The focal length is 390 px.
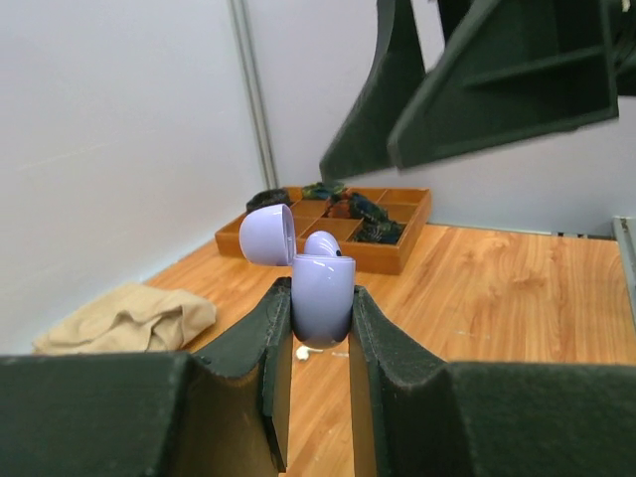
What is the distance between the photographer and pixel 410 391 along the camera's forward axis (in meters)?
0.042

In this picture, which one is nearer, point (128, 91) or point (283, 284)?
point (283, 284)

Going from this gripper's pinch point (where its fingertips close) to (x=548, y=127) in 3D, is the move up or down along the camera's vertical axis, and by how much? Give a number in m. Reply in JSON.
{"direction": "up", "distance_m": 0.058}

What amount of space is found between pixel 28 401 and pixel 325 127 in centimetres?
88.3

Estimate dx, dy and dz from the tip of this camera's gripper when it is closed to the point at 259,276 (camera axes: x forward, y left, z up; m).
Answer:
(0.502, 0.107, -0.040)

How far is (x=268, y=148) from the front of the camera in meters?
0.961

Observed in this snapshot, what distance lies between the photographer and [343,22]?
75.3 centimetres

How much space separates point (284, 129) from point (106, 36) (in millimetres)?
408

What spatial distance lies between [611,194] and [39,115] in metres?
0.914

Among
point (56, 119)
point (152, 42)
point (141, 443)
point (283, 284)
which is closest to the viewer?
point (141, 443)

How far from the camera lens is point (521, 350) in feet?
1.399

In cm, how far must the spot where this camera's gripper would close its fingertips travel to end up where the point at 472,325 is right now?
38.2

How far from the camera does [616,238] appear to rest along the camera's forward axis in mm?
619

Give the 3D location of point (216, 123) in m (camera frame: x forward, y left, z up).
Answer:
(0.832, 0.232, 0.254)

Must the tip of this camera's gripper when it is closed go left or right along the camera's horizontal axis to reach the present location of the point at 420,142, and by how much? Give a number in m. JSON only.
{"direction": "right", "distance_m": 0.032}

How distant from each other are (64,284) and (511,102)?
26.41 inches

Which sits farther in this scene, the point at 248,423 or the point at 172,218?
the point at 172,218

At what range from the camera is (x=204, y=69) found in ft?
2.577

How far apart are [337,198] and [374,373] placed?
0.687m

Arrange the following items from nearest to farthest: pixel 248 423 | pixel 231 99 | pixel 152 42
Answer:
pixel 248 423
pixel 152 42
pixel 231 99

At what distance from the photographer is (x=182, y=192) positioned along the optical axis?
0.775m

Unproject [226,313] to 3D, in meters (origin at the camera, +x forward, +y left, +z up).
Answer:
(0.565, 0.143, -0.104)

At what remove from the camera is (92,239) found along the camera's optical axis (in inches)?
24.79

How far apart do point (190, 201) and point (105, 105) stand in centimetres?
23.4

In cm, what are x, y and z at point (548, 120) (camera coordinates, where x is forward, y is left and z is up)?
(13.9, -8.1, 4.4)

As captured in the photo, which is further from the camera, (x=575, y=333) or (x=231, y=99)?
(x=231, y=99)

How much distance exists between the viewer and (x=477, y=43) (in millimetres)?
130
